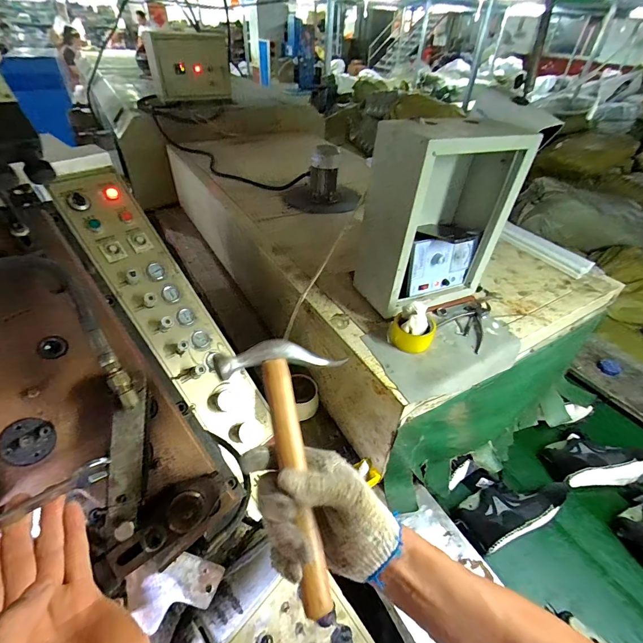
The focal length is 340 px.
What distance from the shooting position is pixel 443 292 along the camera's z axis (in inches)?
35.57

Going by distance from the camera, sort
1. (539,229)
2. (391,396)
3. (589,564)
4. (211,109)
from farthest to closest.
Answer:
(539,229) → (211,109) → (589,564) → (391,396)

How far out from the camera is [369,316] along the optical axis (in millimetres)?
849

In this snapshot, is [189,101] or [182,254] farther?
[189,101]

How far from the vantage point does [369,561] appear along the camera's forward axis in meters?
0.31

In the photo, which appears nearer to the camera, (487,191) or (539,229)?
(487,191)

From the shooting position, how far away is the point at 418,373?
71.7cm

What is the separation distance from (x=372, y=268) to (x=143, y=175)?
5.771 ft

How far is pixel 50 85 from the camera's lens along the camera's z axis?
1.65 metres

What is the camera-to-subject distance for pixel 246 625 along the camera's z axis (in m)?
0.60

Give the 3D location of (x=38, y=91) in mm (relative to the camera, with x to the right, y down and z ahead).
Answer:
(-1358, -1100, 1638)

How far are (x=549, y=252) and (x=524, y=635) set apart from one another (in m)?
1.09

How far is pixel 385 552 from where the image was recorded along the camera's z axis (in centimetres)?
31.0

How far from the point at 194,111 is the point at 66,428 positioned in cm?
199.9

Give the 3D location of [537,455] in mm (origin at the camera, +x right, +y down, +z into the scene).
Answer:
(625, 388, 989)

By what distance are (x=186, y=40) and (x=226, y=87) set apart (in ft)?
0.87

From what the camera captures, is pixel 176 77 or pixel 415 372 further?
pixel 176 77

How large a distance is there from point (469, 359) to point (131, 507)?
26.65 inches

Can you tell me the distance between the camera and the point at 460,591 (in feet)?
1.03

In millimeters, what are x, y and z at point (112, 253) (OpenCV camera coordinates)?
(-524, -169, 855)

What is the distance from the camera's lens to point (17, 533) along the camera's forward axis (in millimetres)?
262

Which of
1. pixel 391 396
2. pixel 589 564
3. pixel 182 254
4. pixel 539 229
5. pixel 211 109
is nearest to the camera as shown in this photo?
pixel 391 396

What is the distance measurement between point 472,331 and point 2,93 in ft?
2.83
